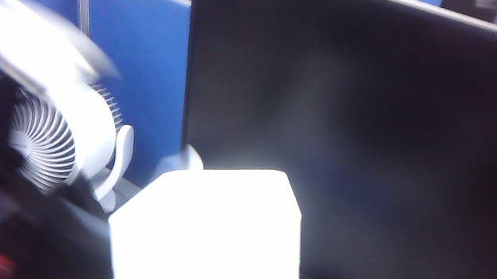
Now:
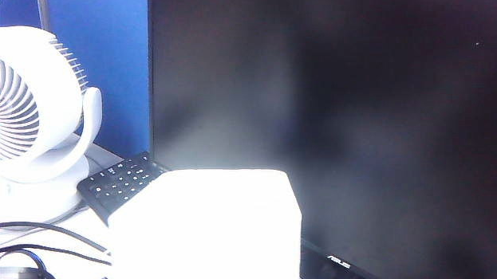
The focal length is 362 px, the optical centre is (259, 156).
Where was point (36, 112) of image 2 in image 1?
[73, 148]
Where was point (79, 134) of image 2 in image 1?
[110, 168]
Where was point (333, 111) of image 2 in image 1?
[360, 162]
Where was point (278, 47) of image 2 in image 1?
[307, 99]
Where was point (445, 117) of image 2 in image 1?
[475, 175]
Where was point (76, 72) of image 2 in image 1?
[112, 111]
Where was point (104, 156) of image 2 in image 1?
[130, 190]
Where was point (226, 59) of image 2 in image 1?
[256, 107]
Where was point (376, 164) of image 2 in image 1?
[403, 218]
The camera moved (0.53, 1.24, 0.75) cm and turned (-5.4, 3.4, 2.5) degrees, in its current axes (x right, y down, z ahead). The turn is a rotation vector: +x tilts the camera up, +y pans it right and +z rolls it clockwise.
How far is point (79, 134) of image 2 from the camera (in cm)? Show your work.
Same point in image 1: (110, 168)
Lens distortion: small
Corrected for the turn = (110, 168) rotated by (5.4, -3.4, -2.5) degrees = (84, 141)
Parallax in y = 141 - 134 = 7 px, too small to triangulate
Depth by eye ≈ 81.2 cm
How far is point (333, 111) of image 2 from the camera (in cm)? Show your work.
Same point in image 1: (360, 162)
Lens distortion: small
Corrected for the turn = (360, 162) rotated by (5.4, -3.4, -2.5) degrees = (337, 124)
Parallax in y = 124 - 111 = 13 px
Pixels from centre = 124 - 156 = -32 px
Depth = (focal length · move down - pixels from centre · move ahead) / parallax = (362 · 1.24 - (-32) · 0.75) / 13 = (448.88 - (-24)) / 13 = 472.88 / 13 = 36.4 cm
